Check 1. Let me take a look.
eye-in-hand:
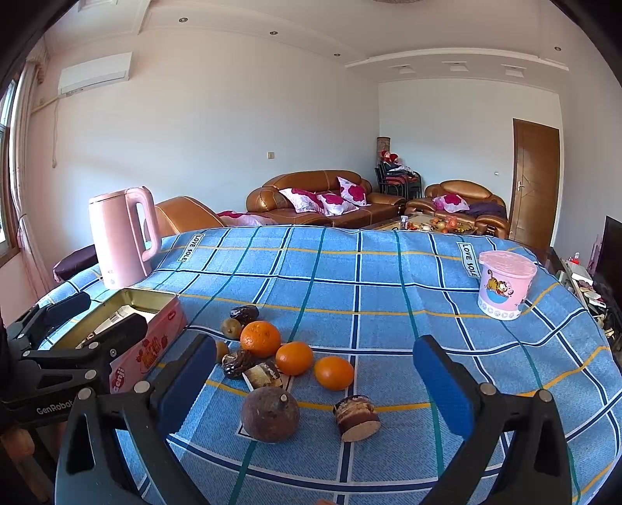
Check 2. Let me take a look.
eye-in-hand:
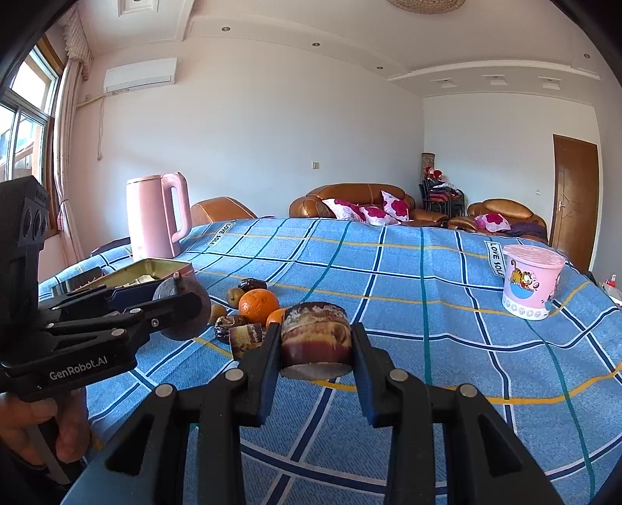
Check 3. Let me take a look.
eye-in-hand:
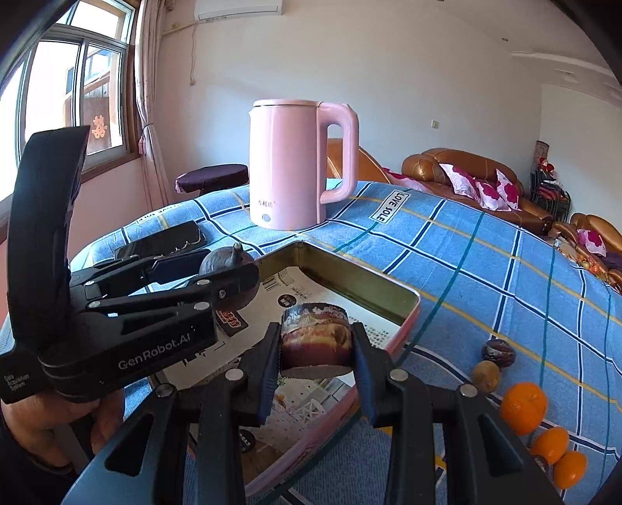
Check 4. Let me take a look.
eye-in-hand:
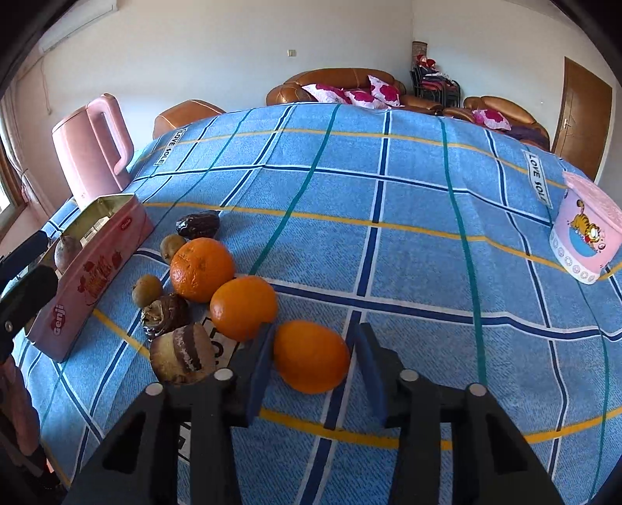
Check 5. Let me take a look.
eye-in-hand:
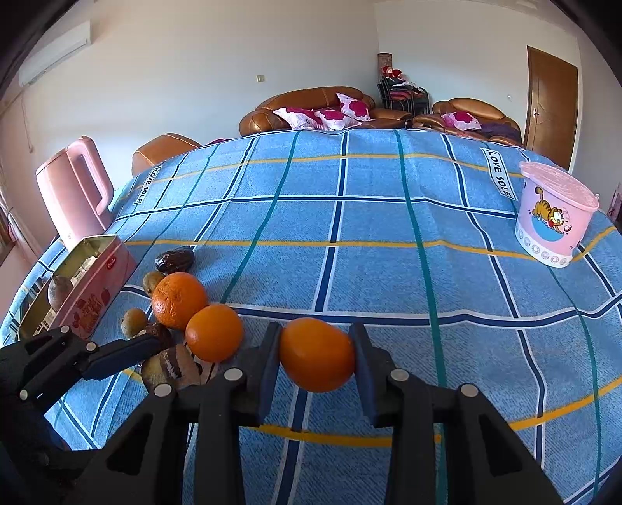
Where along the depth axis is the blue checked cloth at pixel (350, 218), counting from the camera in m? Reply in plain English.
Measured from the camera, the blue checked cloth at pixel (350, 218) is 0.24 meters away.
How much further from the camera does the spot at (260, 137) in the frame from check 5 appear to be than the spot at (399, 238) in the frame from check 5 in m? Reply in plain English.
The spot at (260, 137) in the frame from check 5 is farther from the camera than the spot at (399, 238) in the frame from check 5 by 0.15 meters.
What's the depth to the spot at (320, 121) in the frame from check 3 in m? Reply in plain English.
Looking through the camera, the spot at (320, 121) in the frame from check 3 is about 0.31 meters away.
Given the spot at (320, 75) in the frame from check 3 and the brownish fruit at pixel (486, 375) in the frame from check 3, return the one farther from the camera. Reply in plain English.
Ranking the spot at (320, 75) in the frame from check 3 and the brownish fruit at pixel (486, 375) in the frame from check 3 by depth, the farther comes out as the spot at (320, 75) in the frame from check 3.
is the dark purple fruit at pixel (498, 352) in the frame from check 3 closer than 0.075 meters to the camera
no
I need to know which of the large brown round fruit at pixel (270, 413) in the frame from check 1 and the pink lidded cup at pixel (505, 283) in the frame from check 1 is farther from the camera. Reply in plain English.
Of the large brown round fruit at pixel (270, 413) in the frame from check 1 and the pink lidded cup at pixel (505, 283) in the frame from check 1, the more distant from the viewpoint is the pink lidded cup.
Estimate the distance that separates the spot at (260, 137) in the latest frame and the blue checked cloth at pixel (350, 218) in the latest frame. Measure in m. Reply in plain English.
From the spot at (260, 137) in the latest frame to the blue checked cloth at pixel (350, 218) in the latest frame it is 0.24 meters.
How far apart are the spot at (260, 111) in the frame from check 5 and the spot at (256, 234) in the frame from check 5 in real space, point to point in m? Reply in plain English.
The distance from the spot at (260, 111) in the frame from check 5 to the spot at (256, 234) in the frame from check 5 is 2.45 meters.
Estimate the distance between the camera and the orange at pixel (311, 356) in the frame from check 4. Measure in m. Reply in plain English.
The picture puts the orange at pixel (311, 356) in the frame from check 4 at a depth of 0.10 meters.
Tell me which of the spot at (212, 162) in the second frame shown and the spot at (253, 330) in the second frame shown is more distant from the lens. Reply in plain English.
Between the spot at (212, 162) in the second frame shown and the spot at (253, 330) in the second frame shown, the one lying at greater depth is the spot at (212, 162) in the second frame shown.
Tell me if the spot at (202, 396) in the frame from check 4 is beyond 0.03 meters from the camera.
yes
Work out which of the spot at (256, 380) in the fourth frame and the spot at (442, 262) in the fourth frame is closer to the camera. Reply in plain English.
Depth-wise, of the spot at (256, 380) in the fourth frame and the spot at (442, 262) in the fourth frame, the nearer is the spot at (256, 380) in the fourth frame.
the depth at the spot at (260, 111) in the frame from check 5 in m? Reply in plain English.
The estimated depth of the spot at (260, 111) in the frame from check 5 from the camera is 2.05 meters.
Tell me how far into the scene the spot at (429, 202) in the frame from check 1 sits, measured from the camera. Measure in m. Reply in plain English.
The distance from the camera to the spot at (429, 202) in the frame from check 1 is 3.03 meters.
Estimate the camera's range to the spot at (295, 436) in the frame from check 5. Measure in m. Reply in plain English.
The camera is separated from the spot at (295, 436) in the frame from check 5 by 0.10 meters.
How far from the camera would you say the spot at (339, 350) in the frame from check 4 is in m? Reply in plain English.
The spot at (339, 350) in the frame from check 4 sits 0.10 meters from the camera.
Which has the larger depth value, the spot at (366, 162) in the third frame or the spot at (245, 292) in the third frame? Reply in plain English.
Out of the spot at (366, 162) in the third frame and the spot at (245, 292) in the third frame, the one further from the camera is the spot at (366, 162) in the third frame.
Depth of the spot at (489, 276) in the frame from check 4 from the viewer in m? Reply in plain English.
The z-distance from the camera to the spot at (489, 276) in the frame from check 4 is 0.14 meters.
